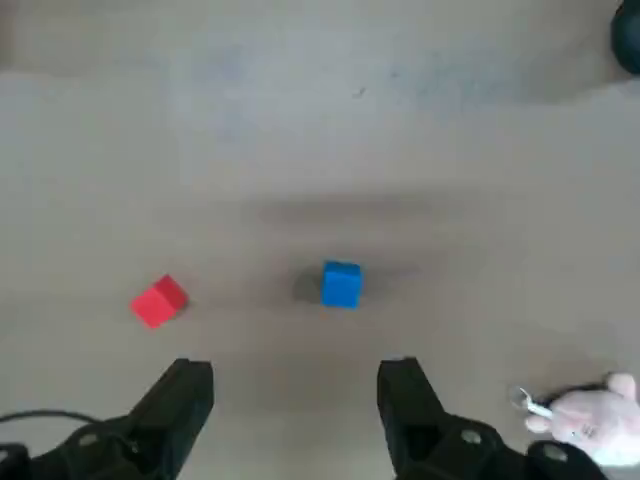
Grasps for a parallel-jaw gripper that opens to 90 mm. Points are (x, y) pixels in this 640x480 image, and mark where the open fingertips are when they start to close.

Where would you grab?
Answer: [[312, 278], [367, 283]]

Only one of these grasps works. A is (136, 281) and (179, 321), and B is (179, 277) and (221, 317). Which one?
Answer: A

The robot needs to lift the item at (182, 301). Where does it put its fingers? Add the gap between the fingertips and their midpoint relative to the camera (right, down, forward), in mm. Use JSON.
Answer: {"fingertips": [[140, 282], [188, 311]], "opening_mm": 58, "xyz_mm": [-166, 55, 403]}

